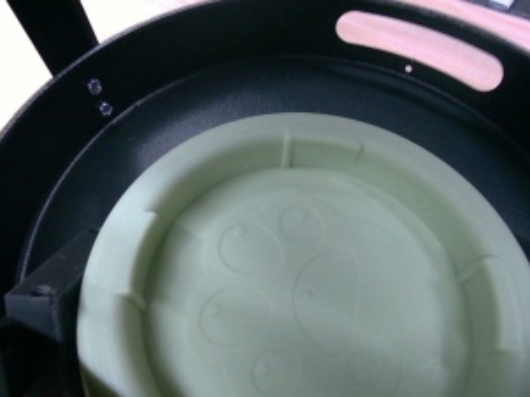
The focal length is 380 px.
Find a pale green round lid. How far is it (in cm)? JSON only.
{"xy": [311, 290], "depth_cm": 7.6}
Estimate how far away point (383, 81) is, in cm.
21.7
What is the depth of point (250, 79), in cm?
22.1
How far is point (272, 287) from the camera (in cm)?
7.6
